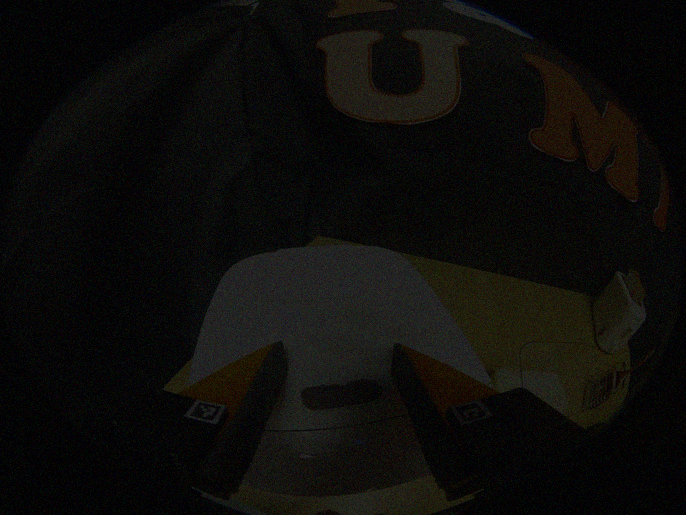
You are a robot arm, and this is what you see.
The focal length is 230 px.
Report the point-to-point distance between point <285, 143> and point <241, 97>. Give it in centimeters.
Roughly 22.5 cm
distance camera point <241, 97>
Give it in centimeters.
Roughly 43.6 cm
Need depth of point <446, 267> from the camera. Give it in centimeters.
Roughly 56.1 cm
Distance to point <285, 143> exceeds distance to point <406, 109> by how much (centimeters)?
Roughly 18.1 cm
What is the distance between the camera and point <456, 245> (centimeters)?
Roughly 51.6 cm
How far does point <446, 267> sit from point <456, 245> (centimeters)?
Roughly 7.9 cm
